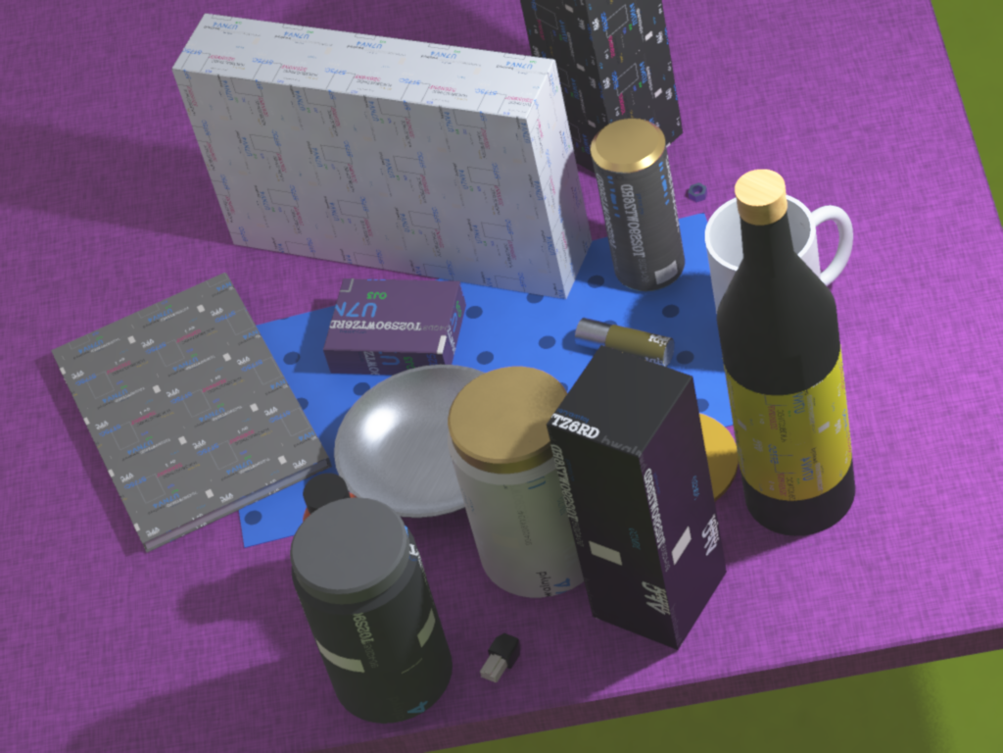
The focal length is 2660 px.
the can at (639,204) camera depth	1.89 m
range to the box at (388,152)	1.91 m
Euclidean the jar at (513,480)–the can at (639,204)	0.28 m
camera depth of the spot at (336,17)	2.22 m
the jar at (513,480) camera range	1.70 m
